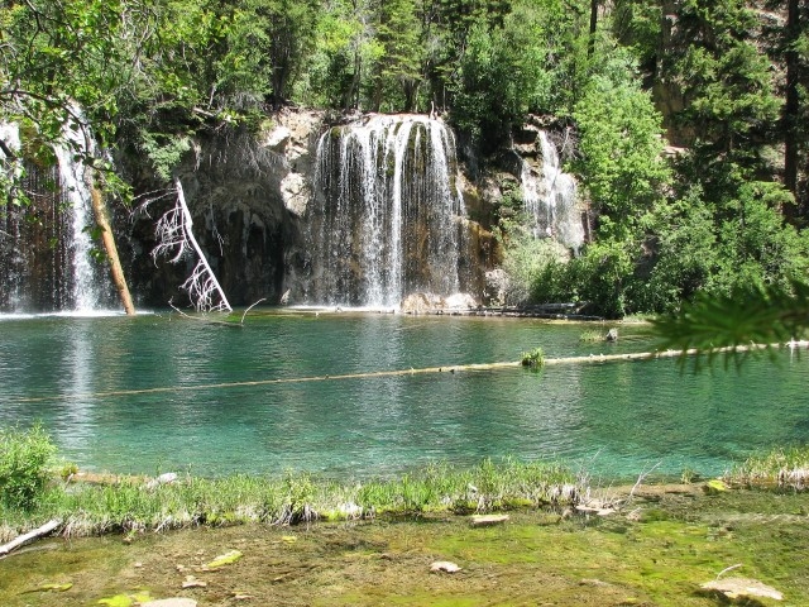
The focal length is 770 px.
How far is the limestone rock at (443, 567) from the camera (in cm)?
567.6
